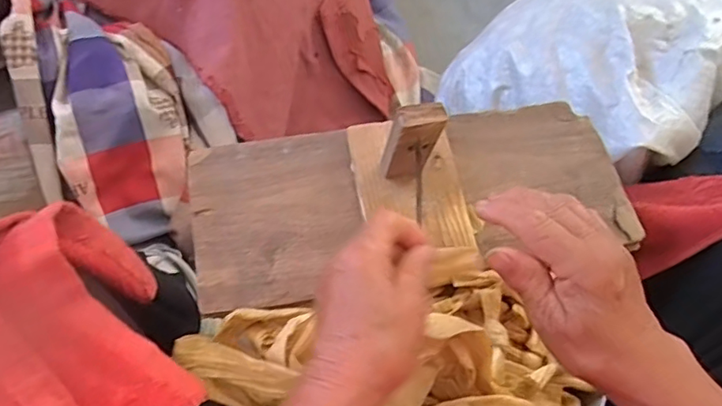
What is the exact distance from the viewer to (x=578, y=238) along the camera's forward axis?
325 millimetres

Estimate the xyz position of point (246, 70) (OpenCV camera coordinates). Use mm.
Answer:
(-153, -177, 735)

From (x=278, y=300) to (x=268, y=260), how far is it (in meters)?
0.037

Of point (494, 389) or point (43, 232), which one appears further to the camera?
point (494, 389)

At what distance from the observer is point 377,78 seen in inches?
35.50

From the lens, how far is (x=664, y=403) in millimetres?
310

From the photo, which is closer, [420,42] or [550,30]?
[550,30]

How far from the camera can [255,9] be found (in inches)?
29.39

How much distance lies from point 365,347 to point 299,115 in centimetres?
60.3

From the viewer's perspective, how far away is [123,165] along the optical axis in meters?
0.683

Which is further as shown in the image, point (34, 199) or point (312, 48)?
point (312, 48)

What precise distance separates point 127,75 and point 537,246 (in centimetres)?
55.7

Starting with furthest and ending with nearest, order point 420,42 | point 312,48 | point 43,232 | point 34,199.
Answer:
1. point 420,42
2. point 312,48
3. point 34,199
4. point 43,232

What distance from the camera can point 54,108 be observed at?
65.6 centimetres

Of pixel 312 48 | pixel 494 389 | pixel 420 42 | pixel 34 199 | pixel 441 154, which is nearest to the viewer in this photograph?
pixel 494 389

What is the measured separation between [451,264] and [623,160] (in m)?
0.410

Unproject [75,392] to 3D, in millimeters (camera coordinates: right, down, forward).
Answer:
(-163, 108, 314)

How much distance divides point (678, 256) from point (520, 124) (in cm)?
19.2

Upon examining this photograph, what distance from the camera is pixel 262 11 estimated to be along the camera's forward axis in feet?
2.463

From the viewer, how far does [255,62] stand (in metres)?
0.743

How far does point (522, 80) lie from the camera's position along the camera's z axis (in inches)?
28.82

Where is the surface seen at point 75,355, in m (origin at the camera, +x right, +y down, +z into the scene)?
(-0.166, 0.089, 0.321)

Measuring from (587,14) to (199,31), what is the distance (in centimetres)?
51.5
